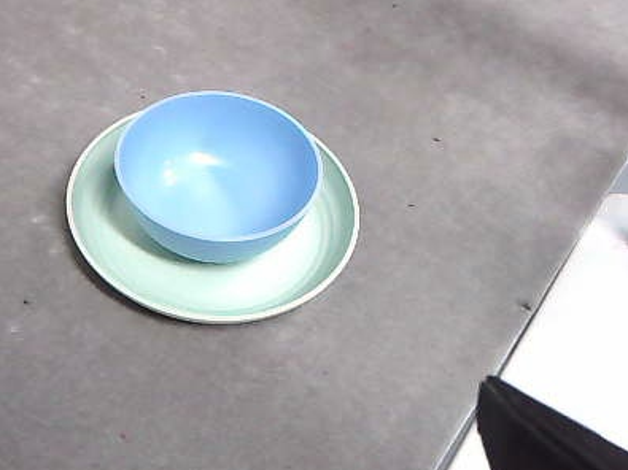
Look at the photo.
Looking at the gripper, is the green plate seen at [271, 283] off to its left or its right?
[A] right
[B] left

A

Robot, how far forward along the gripper's axis is the blue bowl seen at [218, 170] from your fingertips?
[A] 3.661 meters
[B] 1.761 meters
[C] 0.407 meters
[D] 0.847 meters

C

Can you confirm the jaws are lined up with the blue bowl to within 0.04 meters?
[A] No
[B] Yes

A

